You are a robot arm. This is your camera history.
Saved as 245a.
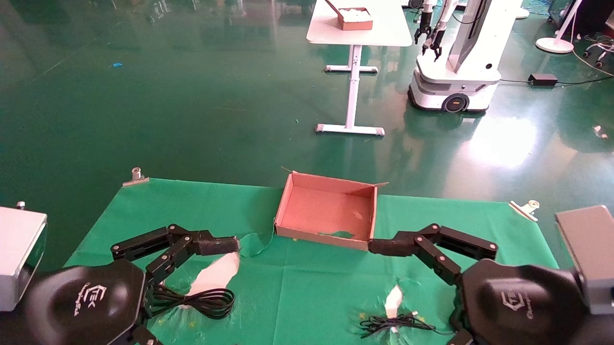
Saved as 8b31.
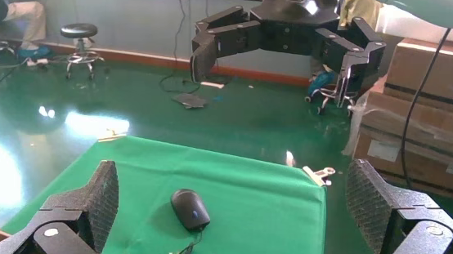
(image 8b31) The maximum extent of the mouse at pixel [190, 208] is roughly 4 inches.
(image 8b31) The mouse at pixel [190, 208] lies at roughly 27 inches from the camera.
